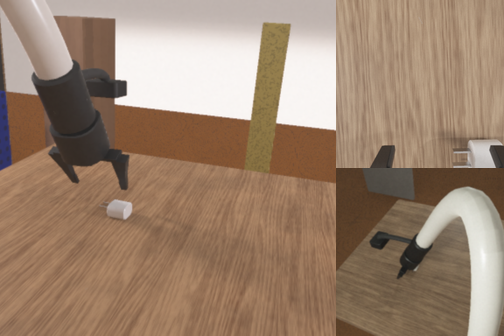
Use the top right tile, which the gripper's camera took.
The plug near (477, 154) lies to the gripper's right.
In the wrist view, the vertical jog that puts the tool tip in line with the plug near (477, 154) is 0.7 inches down.
